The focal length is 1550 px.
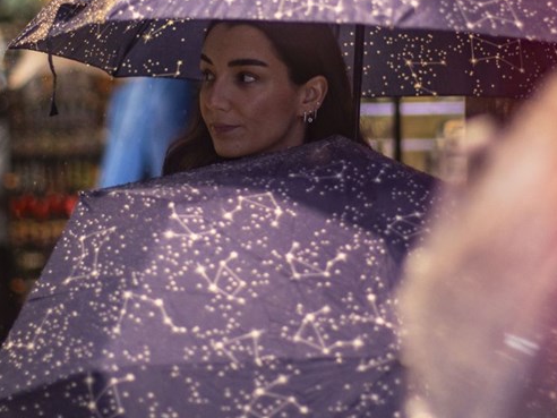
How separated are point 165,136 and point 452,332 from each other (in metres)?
2.65

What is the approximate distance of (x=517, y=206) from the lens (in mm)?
3003

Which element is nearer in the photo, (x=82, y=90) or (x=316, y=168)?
(x=316, y=168)

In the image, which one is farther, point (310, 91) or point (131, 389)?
point (310, 91)

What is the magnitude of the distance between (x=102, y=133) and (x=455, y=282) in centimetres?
617

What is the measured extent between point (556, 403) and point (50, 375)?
0.95 m

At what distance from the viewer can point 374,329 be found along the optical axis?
2.93 metres

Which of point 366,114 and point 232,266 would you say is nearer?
point 232,266

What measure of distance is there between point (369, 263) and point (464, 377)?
299mm

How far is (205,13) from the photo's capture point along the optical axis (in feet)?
10.1

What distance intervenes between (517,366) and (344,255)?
1.29 ft

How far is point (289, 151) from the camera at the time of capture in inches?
131

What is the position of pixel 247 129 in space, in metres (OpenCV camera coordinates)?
(-0.08, -0.20, 3.83)

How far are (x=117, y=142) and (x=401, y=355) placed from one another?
9.57ft

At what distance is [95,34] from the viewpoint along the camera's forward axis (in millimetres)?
4231

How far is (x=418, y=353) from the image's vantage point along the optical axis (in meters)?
2.89

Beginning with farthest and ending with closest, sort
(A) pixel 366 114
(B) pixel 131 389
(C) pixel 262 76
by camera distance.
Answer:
(A) pixel 366 114 > (C) pixel 262 76 > (B) pixel 131 389

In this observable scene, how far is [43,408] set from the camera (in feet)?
9.54

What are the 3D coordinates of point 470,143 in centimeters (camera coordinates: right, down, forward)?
(54, -18, 437)

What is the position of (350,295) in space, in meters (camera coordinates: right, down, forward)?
(0.14, 0.16, 2.96)

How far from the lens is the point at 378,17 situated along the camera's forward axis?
2999 millimetres

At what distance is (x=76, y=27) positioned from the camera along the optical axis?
10.8 ft

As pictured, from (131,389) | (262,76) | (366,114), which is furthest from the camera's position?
(366,114)
